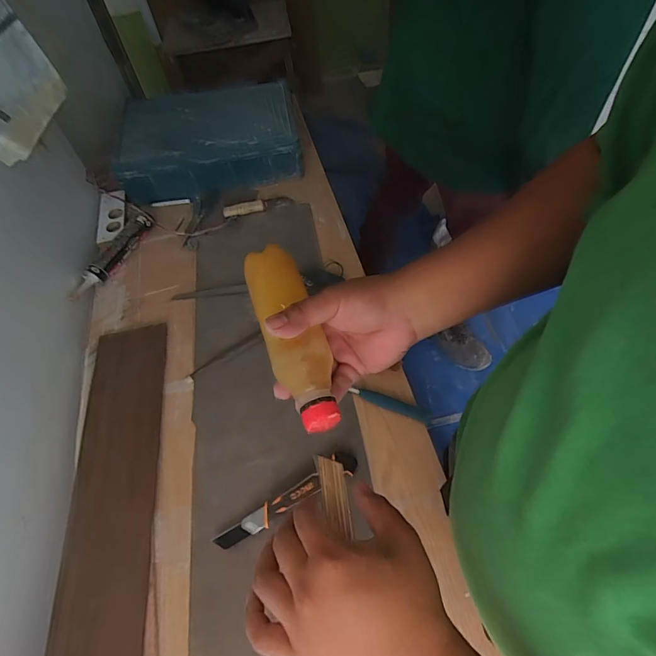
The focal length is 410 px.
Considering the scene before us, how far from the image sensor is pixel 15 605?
31.32 inches

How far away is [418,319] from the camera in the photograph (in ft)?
1.150

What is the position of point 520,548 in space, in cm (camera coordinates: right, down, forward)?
(11.0, 12.5, 23.5)

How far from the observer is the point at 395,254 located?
54.53 inches

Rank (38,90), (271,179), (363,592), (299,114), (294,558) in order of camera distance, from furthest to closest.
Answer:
(299,114) → (271,179) → (38,90) → (294,558) → (363,592)

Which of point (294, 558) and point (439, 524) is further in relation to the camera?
point (439, 524)

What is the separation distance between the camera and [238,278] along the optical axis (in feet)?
2.990

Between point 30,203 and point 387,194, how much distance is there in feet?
2.941

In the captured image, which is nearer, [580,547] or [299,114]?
[580,547]

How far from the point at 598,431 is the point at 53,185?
1122mm

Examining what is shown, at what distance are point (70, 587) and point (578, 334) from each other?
0.745m

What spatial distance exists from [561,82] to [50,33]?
1179 mm

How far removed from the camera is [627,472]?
0.625 feet

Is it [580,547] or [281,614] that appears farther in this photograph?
[281,614]

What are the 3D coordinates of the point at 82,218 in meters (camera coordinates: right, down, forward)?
(-0.595, -0.264, 1.003)

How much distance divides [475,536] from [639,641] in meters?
0.100

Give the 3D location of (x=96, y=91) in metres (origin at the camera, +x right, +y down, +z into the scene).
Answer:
(-0.654, -0.668, 1.171)

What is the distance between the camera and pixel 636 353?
0.185m

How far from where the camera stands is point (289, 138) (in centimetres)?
108.1

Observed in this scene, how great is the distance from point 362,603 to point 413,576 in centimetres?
3.7

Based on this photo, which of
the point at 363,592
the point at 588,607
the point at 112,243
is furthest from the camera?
the point at 112,243

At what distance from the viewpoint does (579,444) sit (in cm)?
21.1

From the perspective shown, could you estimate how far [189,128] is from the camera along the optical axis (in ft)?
3.548
